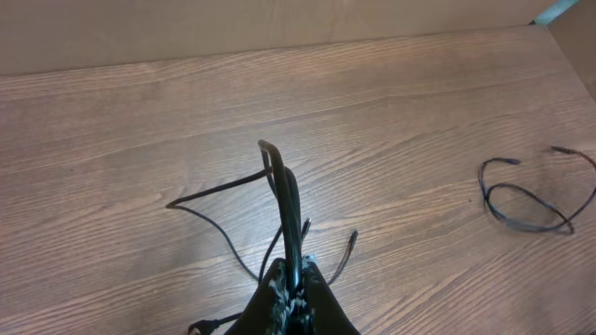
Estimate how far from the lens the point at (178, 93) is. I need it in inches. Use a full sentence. The camera is separated from the point at (178, 93) by 21.9 inches.
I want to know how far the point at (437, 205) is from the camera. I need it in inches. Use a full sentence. The point at (437, 205) is at a depth of 23.9 inches.
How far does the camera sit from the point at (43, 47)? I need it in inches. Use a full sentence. The z-distance from the camera to the point at (43, 47) is 18.5 inches.
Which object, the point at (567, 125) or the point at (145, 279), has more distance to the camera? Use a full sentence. Between the point at (567, 125) and the point at (145, 279), the greater distance from the camera belongs to the point at (567, 125).
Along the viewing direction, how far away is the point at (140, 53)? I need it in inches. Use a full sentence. The point at (140, 53) is at a depth of 21.3 inches.
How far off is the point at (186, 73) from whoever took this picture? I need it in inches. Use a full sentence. The range from the camera to the point at (186, 73) is 22.6 inches.
